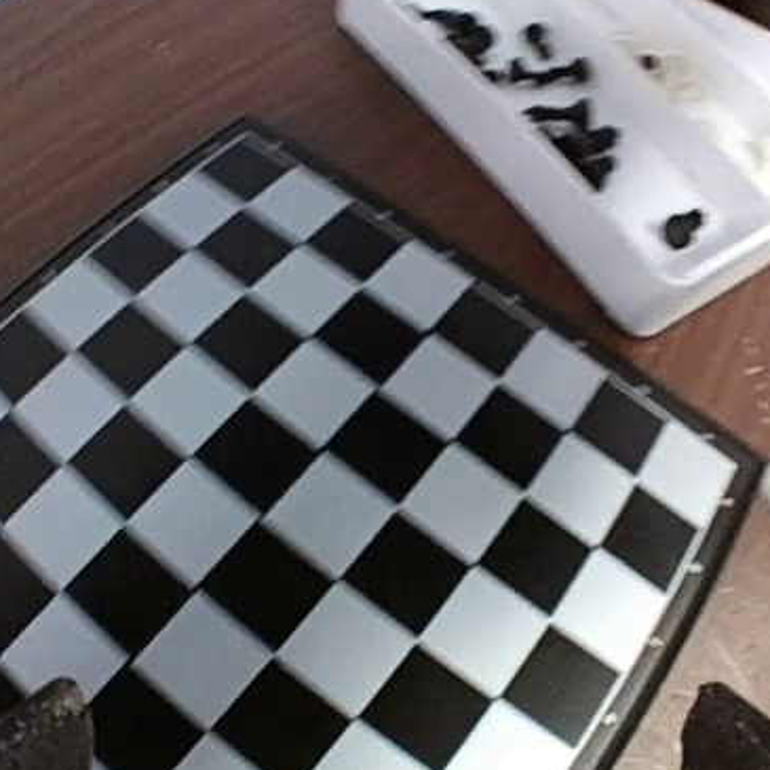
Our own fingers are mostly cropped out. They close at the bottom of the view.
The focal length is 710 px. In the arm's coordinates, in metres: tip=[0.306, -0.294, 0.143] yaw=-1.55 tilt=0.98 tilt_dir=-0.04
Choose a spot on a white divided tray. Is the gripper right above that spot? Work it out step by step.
White divided tray: at (749, 131)
Spot straight below the gripper: (347, 744)
Gap right in the image ≈ 0.235 m
Gap up in the image ≈ 0.322 m
Image right, in the arm's axes = (cos(yaw), sin(yaw)) = (cos(-1.55), sin(-1.55)) = (0.021, -1.000)
Image up, in the arm's axes = (-sin(yaw), cos(yaw)) = (1.000, 0.021)
Move = gap right · image right + gap up · image up = 0.235 · (0.021, -1.000) + 0.322 · (1.000, 0.021) = (0.327, -0.228) m
New position = tip + move = (0.306, -0.294) + (0.327, -0.228) = (0.633, -0.522) m
Distance to move = √(0.327² + (-0.228)²) = 0.399 m
Lined up (within 0.02 m)? 0.399 ≥ 0.02, so no
